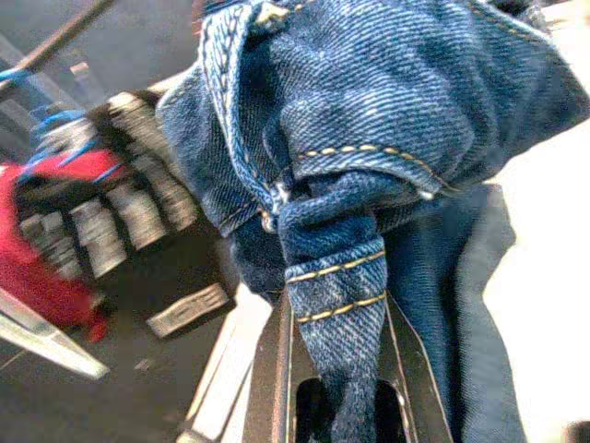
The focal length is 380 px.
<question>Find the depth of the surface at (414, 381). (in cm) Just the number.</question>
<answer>6.4</answer>
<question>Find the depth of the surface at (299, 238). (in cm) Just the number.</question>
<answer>6.7</answer>
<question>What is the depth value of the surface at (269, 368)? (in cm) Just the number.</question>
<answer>6.8</answer>
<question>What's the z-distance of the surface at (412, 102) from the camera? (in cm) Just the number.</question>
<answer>6.7</answer>
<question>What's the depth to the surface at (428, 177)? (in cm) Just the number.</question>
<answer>7.2</answer>
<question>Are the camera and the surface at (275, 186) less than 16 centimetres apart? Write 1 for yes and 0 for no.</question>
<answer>1</answer>
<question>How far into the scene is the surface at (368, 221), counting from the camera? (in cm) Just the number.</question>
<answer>7.0</answer>
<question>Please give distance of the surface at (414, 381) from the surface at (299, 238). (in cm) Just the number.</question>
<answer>3.2</answer>
